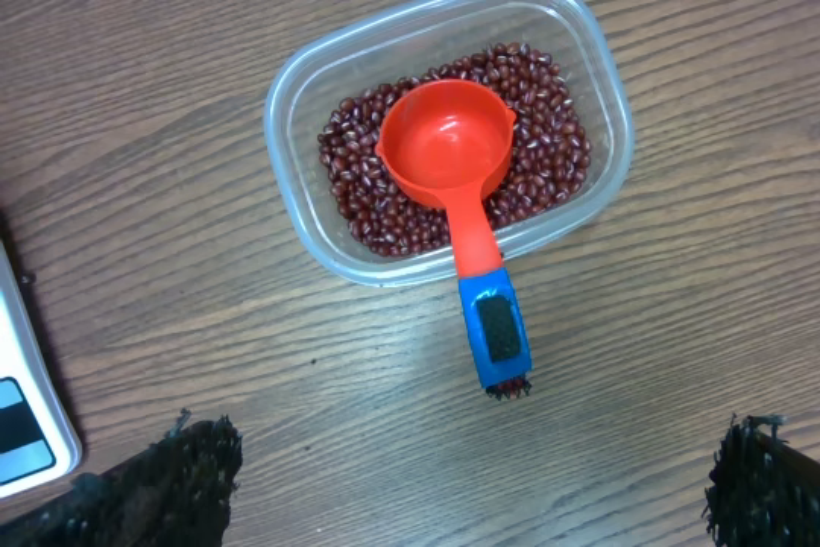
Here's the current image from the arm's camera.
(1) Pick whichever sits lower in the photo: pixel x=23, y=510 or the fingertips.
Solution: Pixel x=23, y=510
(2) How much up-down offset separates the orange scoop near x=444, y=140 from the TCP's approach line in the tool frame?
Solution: Up: 0.026 metres
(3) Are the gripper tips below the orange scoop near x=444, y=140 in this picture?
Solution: Yes
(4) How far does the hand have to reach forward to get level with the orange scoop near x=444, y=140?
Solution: 0.190 metres
